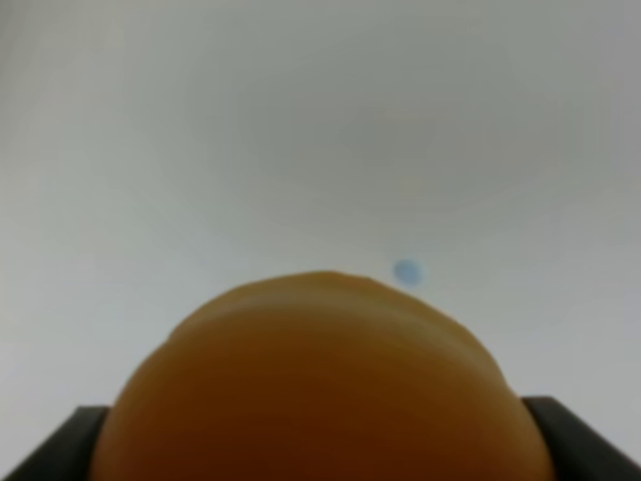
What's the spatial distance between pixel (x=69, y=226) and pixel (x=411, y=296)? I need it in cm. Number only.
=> 9.2
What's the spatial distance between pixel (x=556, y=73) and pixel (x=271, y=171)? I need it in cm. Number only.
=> 7.3
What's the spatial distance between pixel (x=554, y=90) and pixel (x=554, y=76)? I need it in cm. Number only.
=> 0.3
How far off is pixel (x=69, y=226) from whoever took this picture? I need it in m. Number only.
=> 0.207
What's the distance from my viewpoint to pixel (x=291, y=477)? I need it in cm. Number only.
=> 8.8
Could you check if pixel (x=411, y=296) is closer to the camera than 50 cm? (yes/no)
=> yes
